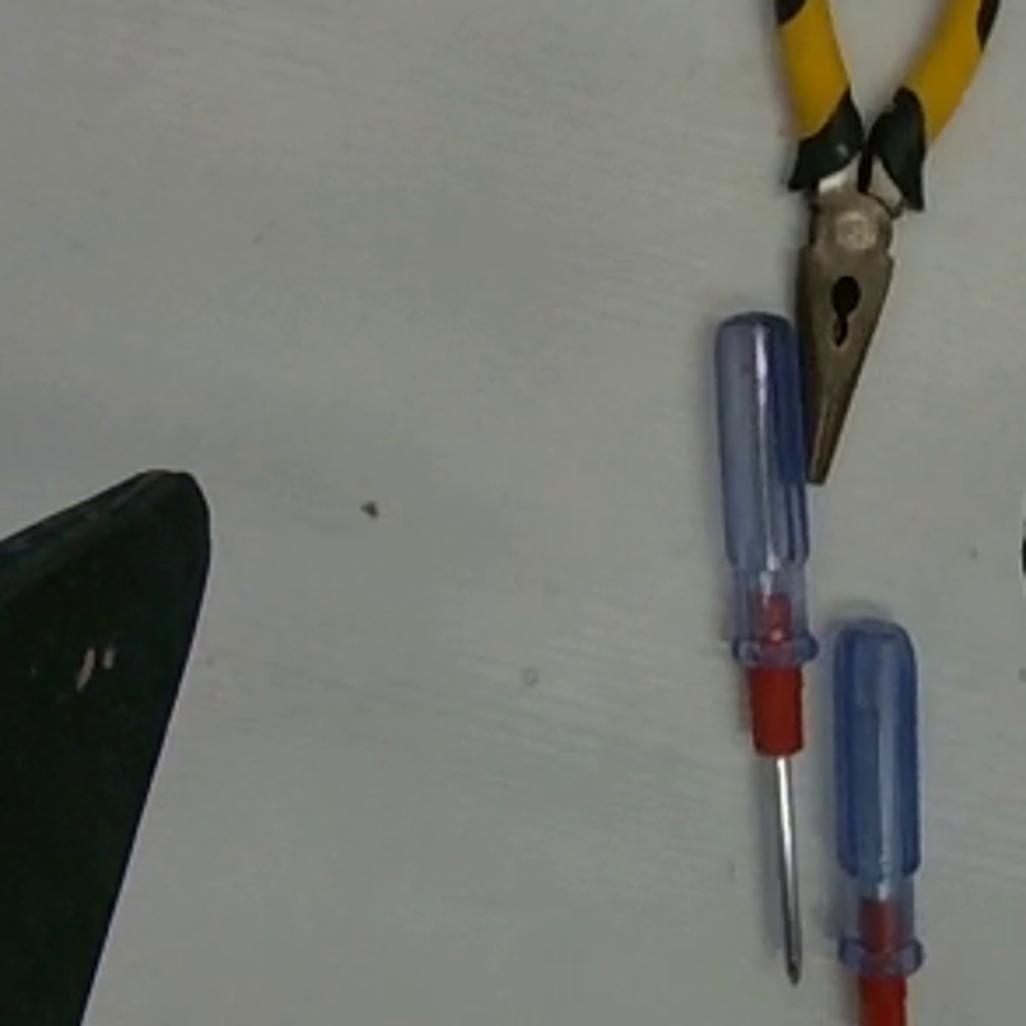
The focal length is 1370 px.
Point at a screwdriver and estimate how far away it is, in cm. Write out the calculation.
Position in the image: (761, 369)
Edge pixels: (755, 317), (795, 981)
Apparent size = √((795 − 755)² + (981 − 317)²) = 665 px
Actual size ≈ 15.6 cm
Depth = focal length × actual size ÷ apparent size = 1370 × 15.6 ÷ 665 = 32.1 cm
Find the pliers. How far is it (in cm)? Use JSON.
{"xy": [859, 176], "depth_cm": 32.0}
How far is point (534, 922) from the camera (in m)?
0.320
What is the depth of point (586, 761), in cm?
32.2
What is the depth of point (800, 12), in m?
0.314
